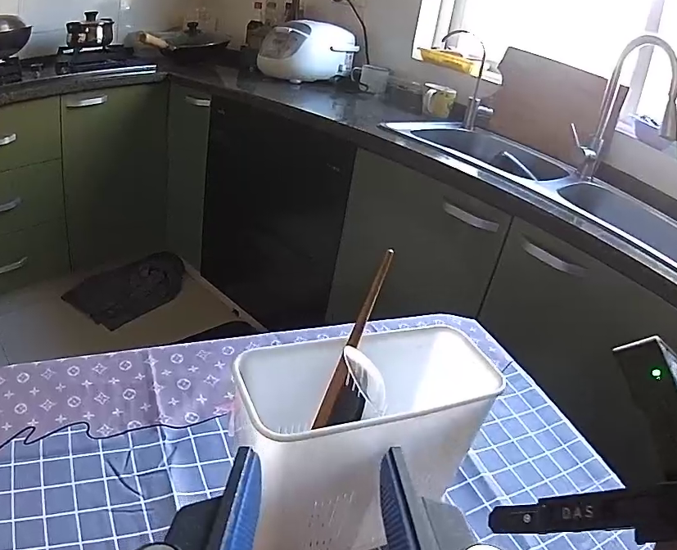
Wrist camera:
Operator: Estimate how far from the lens point column 560, row 266 is. Report lengths in centimeters.
Robot: About 84.8 cm.
Operator: What is the true 3D distance from point column 613, row 430 to point column 560, row 266 (centimeters)?
Robot: roughly 33.7 cm
Operator: Which has the lower depth value, point column 553, row 268 or point column 557, row 511?
Robot: Point column 557, row 511 is the nearer one.
Operator: quick q: point column 613, row 430 under 66 cm from the cam? Yes or no?
Robot: no
Operator: Measure point column 553, row 268 to point column 273, row 275, straight line. Report lengths in centimeters.
Robot: It comes to 86.7 cm.
Operator: Depth of point column 52, row 343 from the viewer (centimeters)?
Robot: Approximately 147.5 cm.
